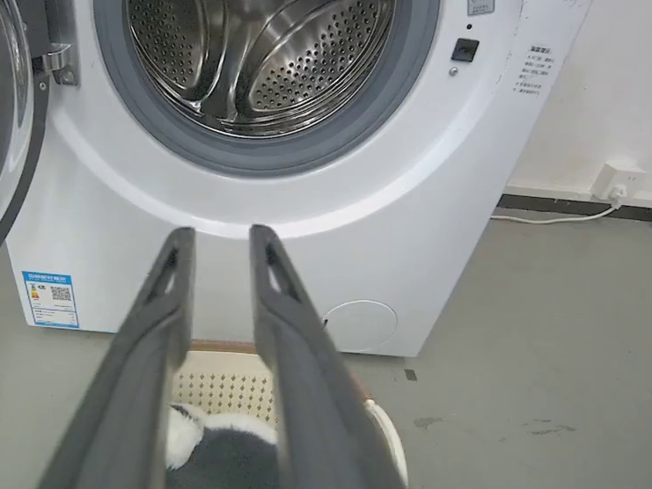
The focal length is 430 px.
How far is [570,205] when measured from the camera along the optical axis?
126.1 cm

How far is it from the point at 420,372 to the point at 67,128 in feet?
2.054

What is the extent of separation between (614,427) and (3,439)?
0.867 meters

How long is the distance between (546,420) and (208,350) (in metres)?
0.532

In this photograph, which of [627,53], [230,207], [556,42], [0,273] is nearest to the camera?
[556,42]

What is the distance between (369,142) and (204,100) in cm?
44.5

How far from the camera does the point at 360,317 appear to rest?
0.645 m

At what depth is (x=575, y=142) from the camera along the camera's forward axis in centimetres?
115.6

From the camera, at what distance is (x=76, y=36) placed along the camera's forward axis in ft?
1.227

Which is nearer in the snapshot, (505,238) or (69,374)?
(69,374)

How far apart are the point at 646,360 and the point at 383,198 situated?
66.3 cm

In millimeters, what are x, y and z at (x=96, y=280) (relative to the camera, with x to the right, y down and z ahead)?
(-307, 51, 537)

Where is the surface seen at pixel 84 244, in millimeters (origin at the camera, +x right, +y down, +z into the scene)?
(-305, 3, 500)

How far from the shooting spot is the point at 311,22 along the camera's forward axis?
729 millimetres

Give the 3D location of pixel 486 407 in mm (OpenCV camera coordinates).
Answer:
(233, 243, 717)

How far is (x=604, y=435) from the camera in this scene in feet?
2.386

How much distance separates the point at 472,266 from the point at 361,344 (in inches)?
16.85

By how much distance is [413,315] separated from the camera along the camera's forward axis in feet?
2.156

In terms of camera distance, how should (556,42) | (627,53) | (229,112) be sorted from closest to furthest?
(556,42) → (229,112) → (627,53)

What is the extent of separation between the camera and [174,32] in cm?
71.9

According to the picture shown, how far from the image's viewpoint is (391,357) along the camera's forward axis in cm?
75.1

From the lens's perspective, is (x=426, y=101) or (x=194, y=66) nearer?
(x=426, y=101)

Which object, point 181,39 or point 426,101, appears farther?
point 181,39
